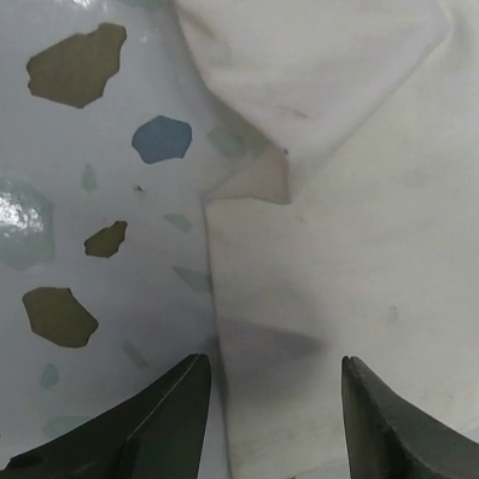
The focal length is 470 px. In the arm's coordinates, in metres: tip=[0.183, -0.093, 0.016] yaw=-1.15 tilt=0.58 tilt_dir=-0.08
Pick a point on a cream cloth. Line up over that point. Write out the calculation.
Cream cloth: pixel (478, 145)
Where the gripper would land: (266, 352)
Error right in the picture ≈ 0.075 m
Error up in the picture ≈ 0.066 m
Picture right, in the arm's axes = (cos(yaw), sin(yaw)) = (cos(-1.15), sin(-1.15)) = (0.408, -0.913)
Picture up, in the arm's axes = (-sin(yaw), cos(yaw)) = (0.913, 0.408)
Move = error right × picture right + error up × picture up = 0.075 × (0.408, -0.913) + 0.066 × (0.913, 0.408) = (0.091, -0.042) m
New position = tip + move = (0.183, -0.093) + (0.091, -0.042) = (0.274, -0.135) m
Length of the move = √(0.091² + (-0.042)²) = 0.100 m
Lined up before the move (within 0.02 m)? 0.100 ≥ 0.02, so no
